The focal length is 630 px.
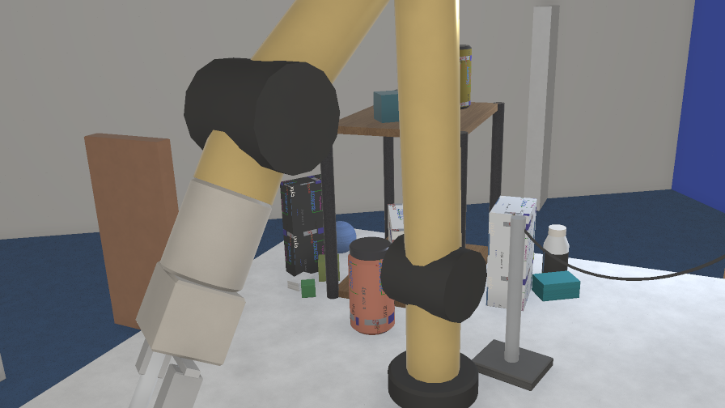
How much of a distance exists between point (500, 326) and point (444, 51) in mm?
503

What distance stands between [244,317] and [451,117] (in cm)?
54.1

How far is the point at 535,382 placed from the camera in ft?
2.732

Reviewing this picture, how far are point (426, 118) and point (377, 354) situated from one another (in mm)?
399

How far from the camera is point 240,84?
490 mm

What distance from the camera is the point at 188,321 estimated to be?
1.586 feet

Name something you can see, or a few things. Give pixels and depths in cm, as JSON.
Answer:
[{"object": "box", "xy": [502, 248], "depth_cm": 102.2}, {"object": "jar", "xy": [367, 287], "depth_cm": 95.0}, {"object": "block", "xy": [556, 286], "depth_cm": 106.7}]

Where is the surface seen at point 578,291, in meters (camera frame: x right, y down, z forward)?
(0.370, 0.150, 1.078)

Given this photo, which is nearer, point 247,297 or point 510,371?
point 510,371

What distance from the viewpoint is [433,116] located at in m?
0.682

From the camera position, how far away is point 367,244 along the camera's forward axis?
0.962 meters

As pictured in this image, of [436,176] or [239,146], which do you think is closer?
[239,146]

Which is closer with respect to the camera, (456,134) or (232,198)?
(232,198)

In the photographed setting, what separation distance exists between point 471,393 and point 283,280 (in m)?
0.495

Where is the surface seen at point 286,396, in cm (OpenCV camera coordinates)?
(-10.0, 25.4, 83.4)

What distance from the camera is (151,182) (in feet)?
8.600

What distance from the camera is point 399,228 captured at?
1.119m

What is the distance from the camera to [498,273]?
103.8 cm
